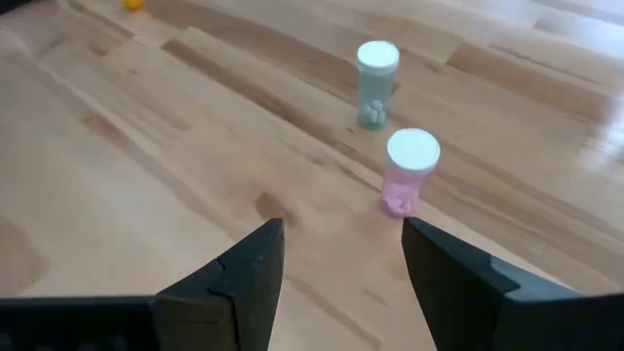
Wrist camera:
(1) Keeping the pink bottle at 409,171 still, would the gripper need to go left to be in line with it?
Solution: no
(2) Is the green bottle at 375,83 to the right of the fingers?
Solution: yes
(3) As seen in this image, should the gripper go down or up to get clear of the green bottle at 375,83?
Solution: down
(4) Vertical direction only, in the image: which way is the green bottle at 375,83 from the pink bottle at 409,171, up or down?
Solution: up
